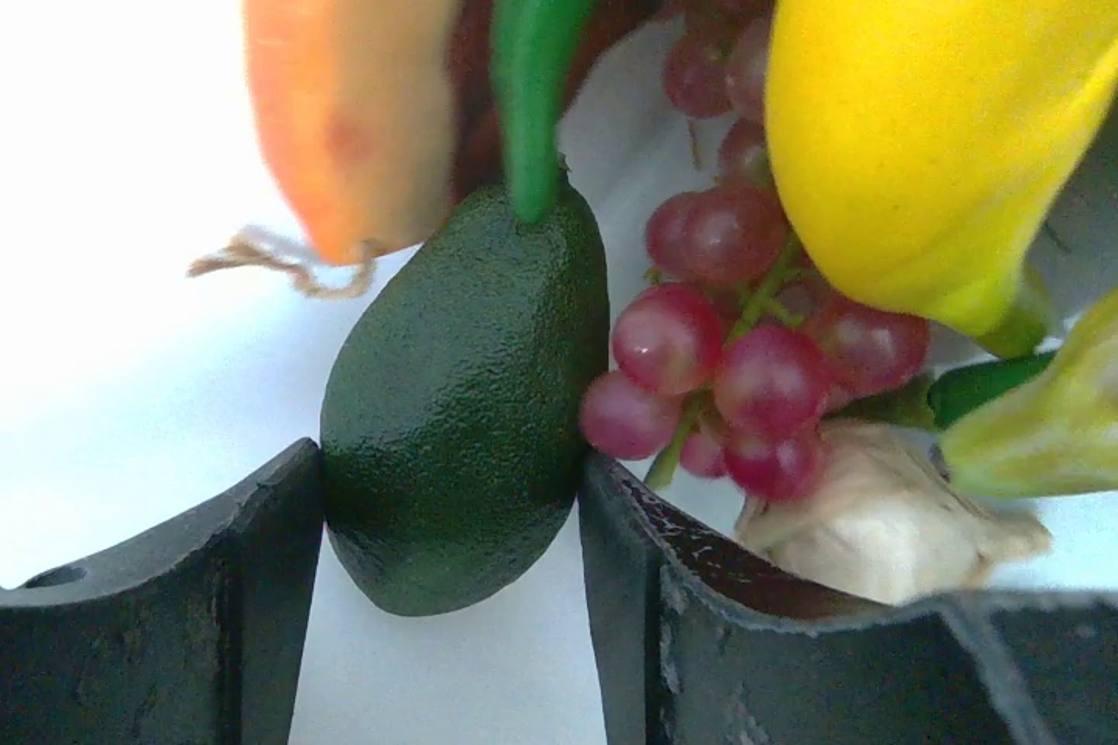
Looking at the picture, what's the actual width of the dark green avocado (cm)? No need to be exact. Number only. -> 5
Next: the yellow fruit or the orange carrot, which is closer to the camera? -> yellow fruit
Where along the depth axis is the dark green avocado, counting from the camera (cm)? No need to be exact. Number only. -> 12
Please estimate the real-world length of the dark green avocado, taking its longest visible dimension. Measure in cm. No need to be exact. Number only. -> 9
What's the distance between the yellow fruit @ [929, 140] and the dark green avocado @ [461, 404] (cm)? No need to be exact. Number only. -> 8
